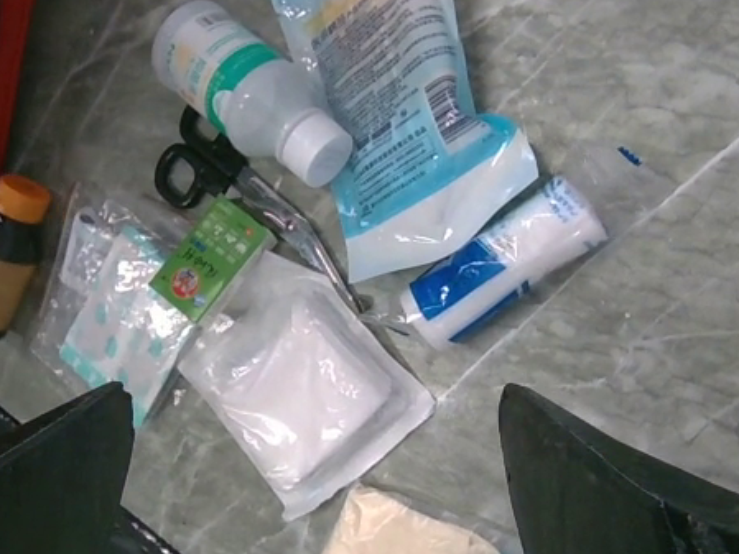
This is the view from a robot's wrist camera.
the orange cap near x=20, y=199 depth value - 36.3 centimetres
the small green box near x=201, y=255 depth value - 31.4 centimetres
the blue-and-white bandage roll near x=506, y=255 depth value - 25.3 centimetres
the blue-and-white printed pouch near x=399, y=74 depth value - 27.5 centimetres
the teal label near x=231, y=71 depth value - 28.6 centimetres
